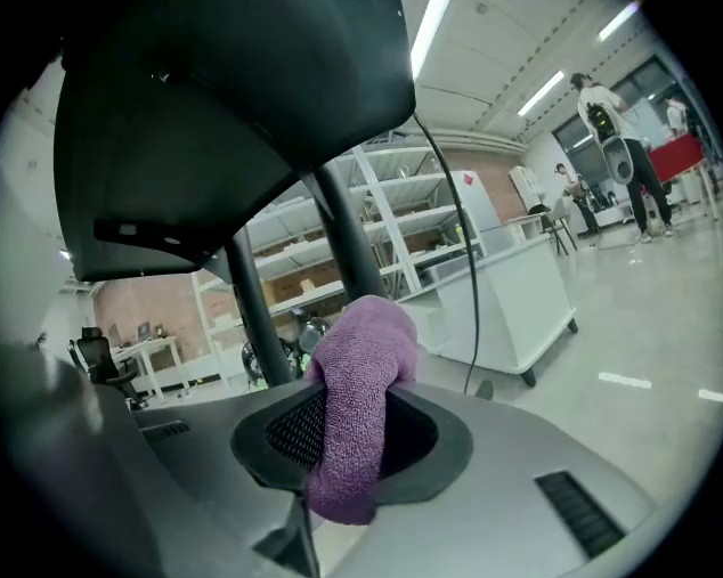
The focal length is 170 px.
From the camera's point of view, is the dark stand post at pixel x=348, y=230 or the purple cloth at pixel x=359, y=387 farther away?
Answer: dark stand post
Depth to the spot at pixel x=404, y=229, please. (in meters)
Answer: 1.922
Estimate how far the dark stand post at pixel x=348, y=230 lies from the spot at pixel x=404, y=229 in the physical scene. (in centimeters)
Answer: 190.3
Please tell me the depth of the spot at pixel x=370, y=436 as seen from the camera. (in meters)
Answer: 0.070
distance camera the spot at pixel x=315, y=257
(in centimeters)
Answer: 185.7
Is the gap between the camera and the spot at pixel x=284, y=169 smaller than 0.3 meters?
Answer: Yep.
